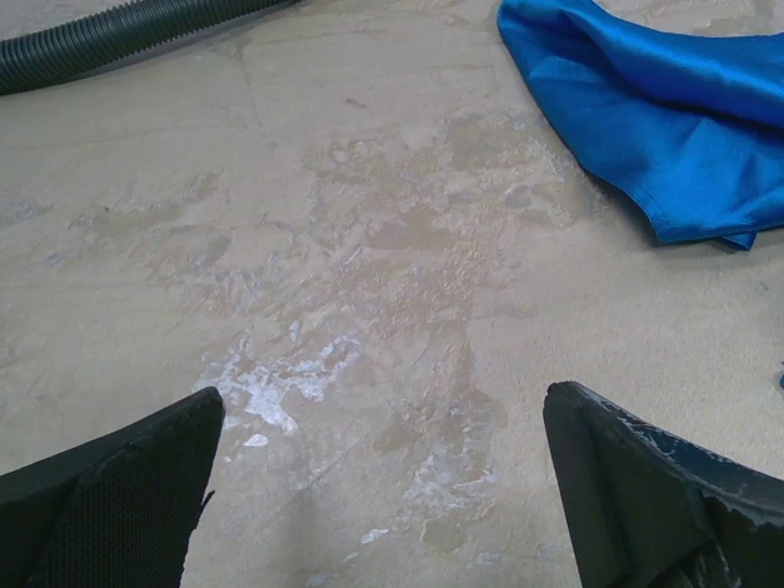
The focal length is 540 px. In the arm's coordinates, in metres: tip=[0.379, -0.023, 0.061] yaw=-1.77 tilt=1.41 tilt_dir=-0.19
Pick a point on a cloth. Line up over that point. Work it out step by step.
Cloth: at (755, 131)
Going straight down, the gripper lands at: (405, 453)
Error right in the image ≈ 0.154 m
Error up in the image ≈ 0.130 m
Image right, in the arm's axes = (cos(yaw), sin(yaw)) = (cos(-1.77), sin(-1.77)) = (-0.198, -0.980)
Image up, in the arm's axes = (-sin(yaw), cos(yaw)) = (0.980, -0.198)
Move = error right × image right + error up × image up = 0.154 × (-0.198, -0.980) + 0.130 × (0.980, -0.198) = (0.097, -0.177) m
Goal = tip + move = (0.379, -0.023) + (0.097, -0.177) = (0.476, -0.200) m
Distance to move = √(0.097² + (-0.177)²) = 0.202 m
Lined up already (within 0.02 m)? 0.202 ≥ 0.02, so no
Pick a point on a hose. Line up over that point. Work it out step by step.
Hose: at (34, 61)
Going straight down, the gripper lands at: (405, 453)
Error right in the image ≈ -0.204 m
Error up in the image ≈ 0.214 m
Image right, in the arm's axes = (cos(yaw), sin(yaw)) = (cos(-1.77), sin(-1.77)) = (-0.198, -0.980)
Image up, in the arm's axes = (-sin(yaw), cos(yaw)) = (0.980, -0.198)
Move = error right × image right + error up × image up = -0.204 × (-0.198, -0.980) + 0.214 × (0.980, -0.198) = (0.250, 0.158) m
Goal = tip + move = (0.379, -0.023) + (0.250, 0.158) = (0.629, 0.135) m
Distance to move = √(0.250² + 0.158²) = 0.296 m
Lined up already (within 0.02 m)? 0.296 ≥ 0.02, so no
